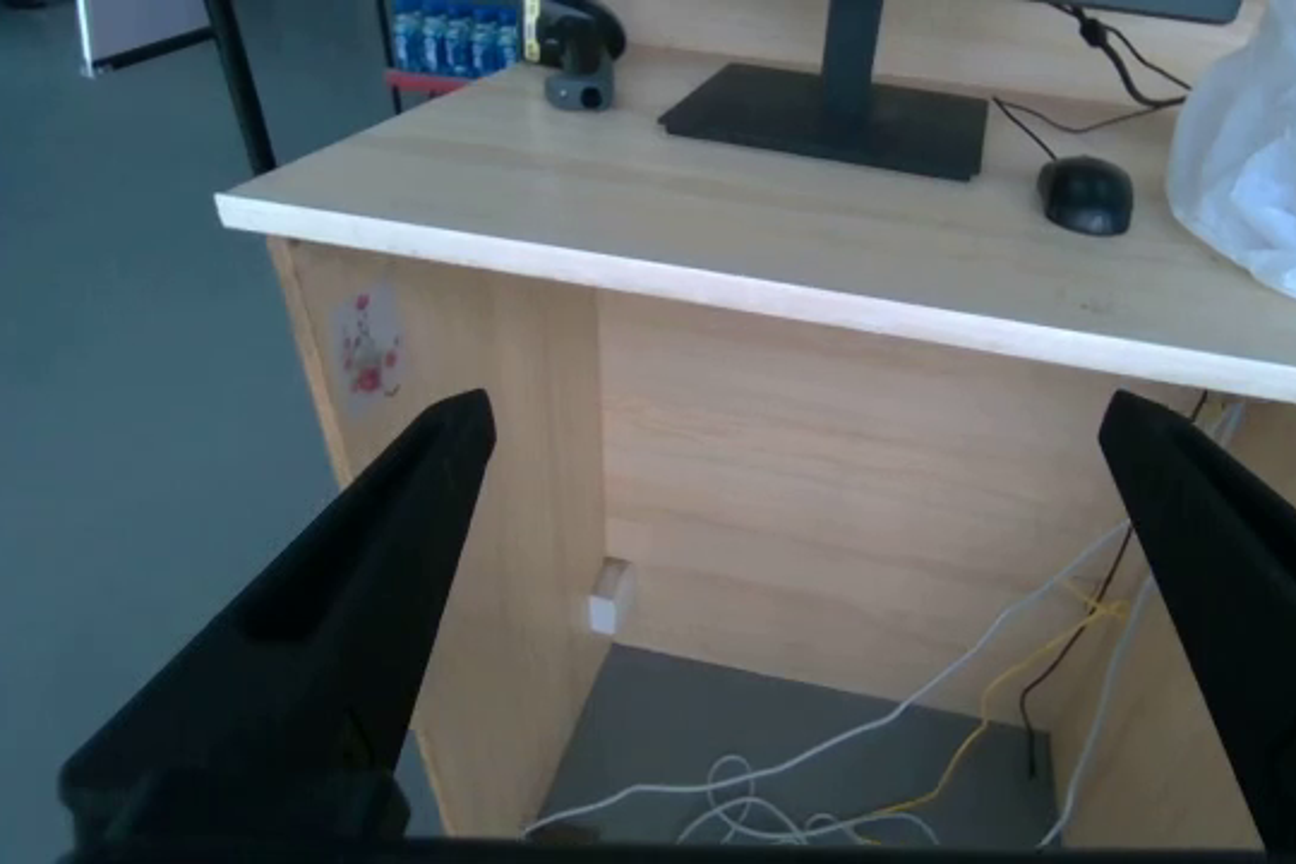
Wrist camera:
1. How much jaw opening does the mouse at pixel 1086,183 require (centimeters)? Digits only.
4.9
